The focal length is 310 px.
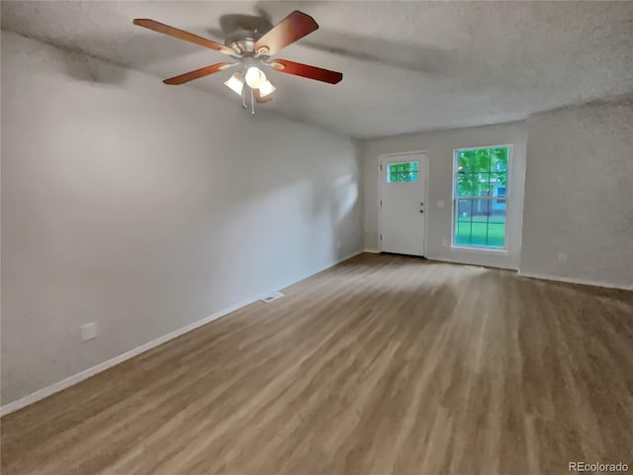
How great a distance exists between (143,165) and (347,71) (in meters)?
1.88

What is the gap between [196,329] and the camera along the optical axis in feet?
9.89

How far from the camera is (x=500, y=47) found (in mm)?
2195

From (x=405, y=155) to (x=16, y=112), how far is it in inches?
207

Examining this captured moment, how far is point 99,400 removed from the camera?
2.02 m

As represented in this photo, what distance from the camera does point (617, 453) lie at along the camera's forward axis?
5.03 feet

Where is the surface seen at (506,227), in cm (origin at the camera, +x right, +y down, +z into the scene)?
(306, -17, 491)

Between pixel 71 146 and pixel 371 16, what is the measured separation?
2.15 m

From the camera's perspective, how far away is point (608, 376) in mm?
2133

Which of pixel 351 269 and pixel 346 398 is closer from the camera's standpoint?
pixel 346 398

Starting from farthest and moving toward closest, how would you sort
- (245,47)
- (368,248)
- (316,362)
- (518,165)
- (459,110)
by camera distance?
1. (368,248)
2. (518,165)
3. (459,110)
4. (316,362)
5. (245,47)

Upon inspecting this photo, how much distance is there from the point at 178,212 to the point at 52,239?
95cm

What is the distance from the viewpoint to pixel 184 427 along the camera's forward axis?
1.76 meters

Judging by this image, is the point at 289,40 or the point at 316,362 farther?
the point at 316,362

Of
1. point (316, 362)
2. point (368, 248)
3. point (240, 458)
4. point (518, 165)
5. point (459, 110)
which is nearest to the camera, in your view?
point (240, 458)

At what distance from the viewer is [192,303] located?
118 inches

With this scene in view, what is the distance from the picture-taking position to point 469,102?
355 centimetres

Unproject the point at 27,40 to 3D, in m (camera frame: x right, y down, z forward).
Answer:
(-1.82, -1.24, 1.92)

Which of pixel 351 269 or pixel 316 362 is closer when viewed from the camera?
pixel 316 362

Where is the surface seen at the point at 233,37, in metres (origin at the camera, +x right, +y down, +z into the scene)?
(-0.51, -1.24, 1.88)

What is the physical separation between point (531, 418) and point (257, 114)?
3662mm

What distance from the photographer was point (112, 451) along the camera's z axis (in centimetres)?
161

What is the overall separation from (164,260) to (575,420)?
10.3 ft
